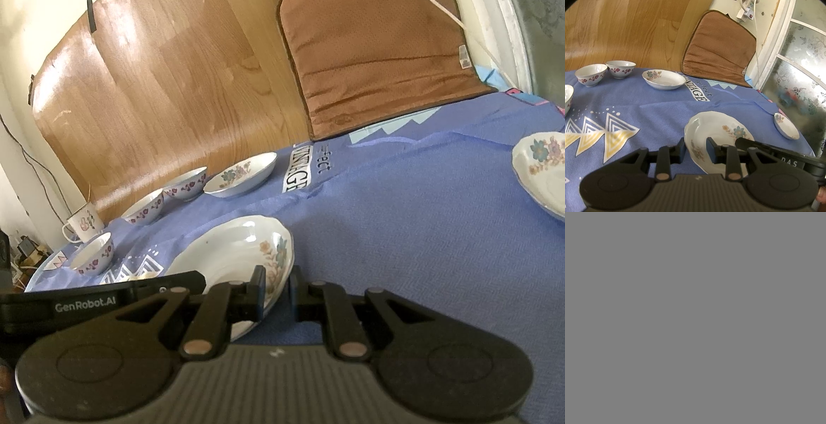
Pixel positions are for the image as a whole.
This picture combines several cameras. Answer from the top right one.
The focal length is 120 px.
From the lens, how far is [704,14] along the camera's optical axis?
1.203ft

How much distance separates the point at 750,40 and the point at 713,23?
238 mm

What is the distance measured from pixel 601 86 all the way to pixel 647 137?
190 millimetres

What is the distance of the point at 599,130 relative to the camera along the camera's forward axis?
0.133 meters

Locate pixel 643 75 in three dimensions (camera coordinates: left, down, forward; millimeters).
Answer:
(141, -93, 277)

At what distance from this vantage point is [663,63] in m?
0.434

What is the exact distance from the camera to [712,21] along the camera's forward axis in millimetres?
389

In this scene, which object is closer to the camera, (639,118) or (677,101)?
(639,118)

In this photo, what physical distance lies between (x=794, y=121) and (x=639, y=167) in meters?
0.717

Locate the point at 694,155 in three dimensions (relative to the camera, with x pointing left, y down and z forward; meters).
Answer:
(0.005, 0.052, 0.138)

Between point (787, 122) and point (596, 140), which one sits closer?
point (596, 140)

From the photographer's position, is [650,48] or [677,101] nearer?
[677,101]

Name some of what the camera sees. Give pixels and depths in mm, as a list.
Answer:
- wooden board (622, 32): 302 mm
- large white plate (719, 128): 189 mm
- blue tablecloth (656, 117): 196 mm
- small floral dish (786, 128): 323 mm
- brown cushion (718, 49): 485 mm
- shallow floral dish (663, 79): 330 mm

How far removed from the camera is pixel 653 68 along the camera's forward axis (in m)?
0.388

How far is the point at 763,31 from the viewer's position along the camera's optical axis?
1.691 ft

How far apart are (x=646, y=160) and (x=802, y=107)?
2.291ft

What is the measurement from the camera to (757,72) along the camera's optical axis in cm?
66.3

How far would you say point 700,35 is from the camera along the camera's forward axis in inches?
16.63
